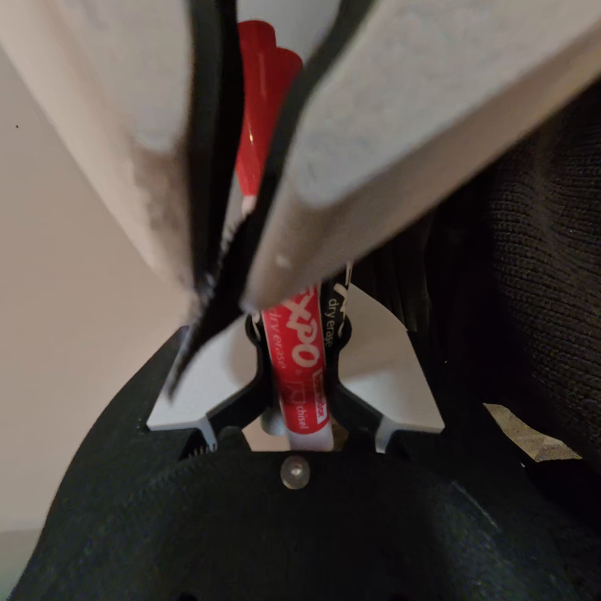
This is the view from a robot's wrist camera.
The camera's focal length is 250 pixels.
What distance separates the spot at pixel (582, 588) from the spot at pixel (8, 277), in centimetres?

36.7cm or so.

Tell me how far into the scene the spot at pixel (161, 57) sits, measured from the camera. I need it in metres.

Its depth is about 0.019m.

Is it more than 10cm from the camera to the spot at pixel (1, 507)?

yes

